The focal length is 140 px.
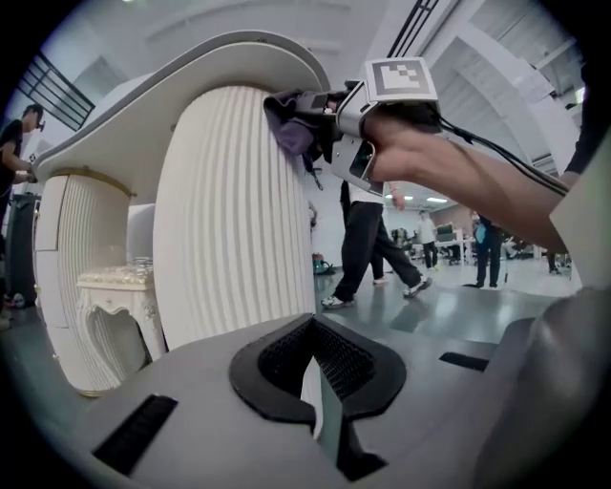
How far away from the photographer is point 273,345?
6.6 cm

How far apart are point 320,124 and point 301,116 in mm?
32

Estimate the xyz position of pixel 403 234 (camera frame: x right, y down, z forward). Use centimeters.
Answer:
(260.9, -23.0, 353.8)

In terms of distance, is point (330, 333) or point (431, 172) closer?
point (330, 333)

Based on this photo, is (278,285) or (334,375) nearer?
(334,375)

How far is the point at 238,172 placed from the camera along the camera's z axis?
146mm

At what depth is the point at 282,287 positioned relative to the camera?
0.171m

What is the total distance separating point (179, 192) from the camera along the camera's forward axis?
0.426 ft

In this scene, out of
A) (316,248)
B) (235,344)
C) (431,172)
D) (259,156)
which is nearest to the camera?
(235,344)

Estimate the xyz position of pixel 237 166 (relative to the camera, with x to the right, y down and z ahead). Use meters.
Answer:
(-0.081, -0.088, 0.146)

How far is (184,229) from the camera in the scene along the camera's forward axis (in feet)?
0.422

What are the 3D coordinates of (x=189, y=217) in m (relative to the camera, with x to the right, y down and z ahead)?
(-0.129, -0.028, 0.130)

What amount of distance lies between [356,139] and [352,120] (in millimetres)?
22

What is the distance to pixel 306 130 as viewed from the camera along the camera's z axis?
7.07 inches

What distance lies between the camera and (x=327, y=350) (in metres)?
0.083

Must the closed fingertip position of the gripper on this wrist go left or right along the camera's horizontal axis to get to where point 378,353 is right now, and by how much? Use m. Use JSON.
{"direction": "right", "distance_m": 0.025}

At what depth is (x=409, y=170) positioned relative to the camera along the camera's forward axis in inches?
4.99

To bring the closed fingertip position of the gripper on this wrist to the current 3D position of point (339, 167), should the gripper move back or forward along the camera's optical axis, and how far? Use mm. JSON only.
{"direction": "forward", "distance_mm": 49}

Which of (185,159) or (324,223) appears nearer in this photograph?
(185,159)

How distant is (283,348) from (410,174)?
0.194 metres

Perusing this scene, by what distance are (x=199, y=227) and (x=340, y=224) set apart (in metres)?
3.436

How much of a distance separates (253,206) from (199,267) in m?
0.089

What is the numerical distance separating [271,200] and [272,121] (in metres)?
0.127

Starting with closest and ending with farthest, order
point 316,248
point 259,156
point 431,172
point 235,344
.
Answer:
point 235,344 < point 431,172 < point 259,156 < point 316,248

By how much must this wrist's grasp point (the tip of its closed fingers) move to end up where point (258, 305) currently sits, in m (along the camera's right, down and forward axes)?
(-0.063, 0.016, 0.039)

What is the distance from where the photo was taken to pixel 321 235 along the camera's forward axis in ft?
11.006

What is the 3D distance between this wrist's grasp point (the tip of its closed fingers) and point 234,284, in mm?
90
